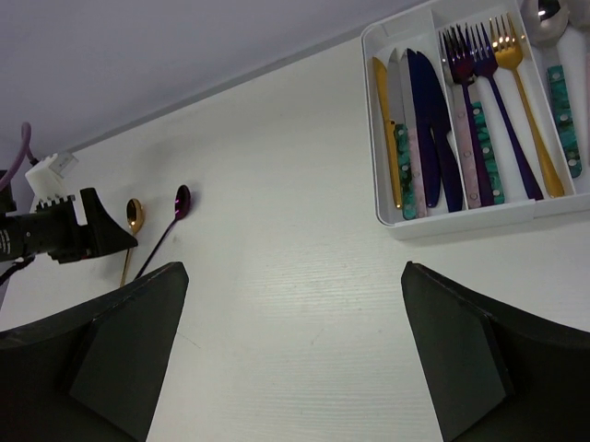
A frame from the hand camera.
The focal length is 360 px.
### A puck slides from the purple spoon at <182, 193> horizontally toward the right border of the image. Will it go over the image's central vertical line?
Yes

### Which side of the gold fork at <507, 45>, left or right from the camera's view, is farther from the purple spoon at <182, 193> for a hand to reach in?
Right

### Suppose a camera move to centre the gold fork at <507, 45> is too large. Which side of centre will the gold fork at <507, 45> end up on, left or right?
Left

